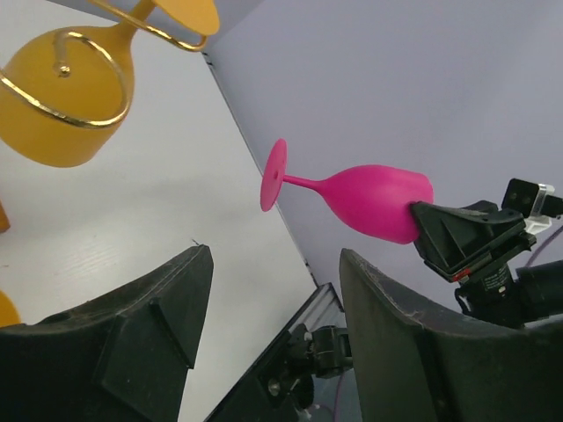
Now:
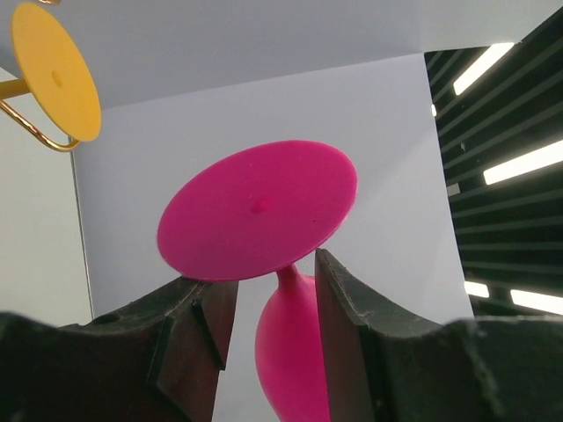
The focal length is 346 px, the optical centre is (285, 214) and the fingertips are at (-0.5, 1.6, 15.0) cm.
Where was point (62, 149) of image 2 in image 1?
[195, 49]
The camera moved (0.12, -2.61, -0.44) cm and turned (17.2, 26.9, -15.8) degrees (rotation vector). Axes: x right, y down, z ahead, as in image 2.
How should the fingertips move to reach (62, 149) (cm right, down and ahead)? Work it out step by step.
Same point in image 1: (195, 49)
Lens distortion: small
With the camera's turn undone = (195, 49) rotated by (-17.2, -26.9, 15.8) degrees = (52, 98)
Disparity in y = 98 - 149 = -51 px
Pixels from centre = 98 - 214 = -116 px
Depth = (focal length · move down - pixels from centre · move ahead) / disparity = (346 · (-2.61) - (-116) · (-0.44)) / (-51) = (-903.06 - 51.04) / (-51) = -954.1 / (-51) = 18.7 cm
Right of the camera = (x - centre x) · depth / focal length = (62 - 285) · 18.7 / 346 = -12.1 cm
Down from the camera = (y - centre y) · depth / focal length = (149 - 214) · 18.7 / 346 = -3.5 cm
From the fingertips = (right, down, depth) - fingertips = (-12.1, -3.5, 18.7) - (-0.5, 1.6, 15.0) = (-11.6, -5.1, 3.7) cm
Would closing now pinch that exact spot? no
